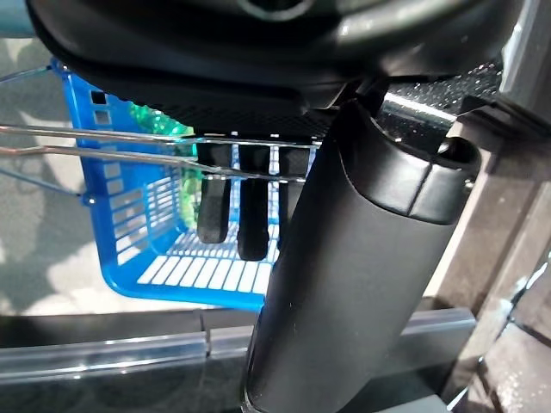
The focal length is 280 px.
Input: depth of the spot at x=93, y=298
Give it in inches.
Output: 20.2
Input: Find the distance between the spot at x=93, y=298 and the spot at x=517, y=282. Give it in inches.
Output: 43.2
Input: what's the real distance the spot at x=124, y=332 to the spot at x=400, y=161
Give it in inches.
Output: 24.0
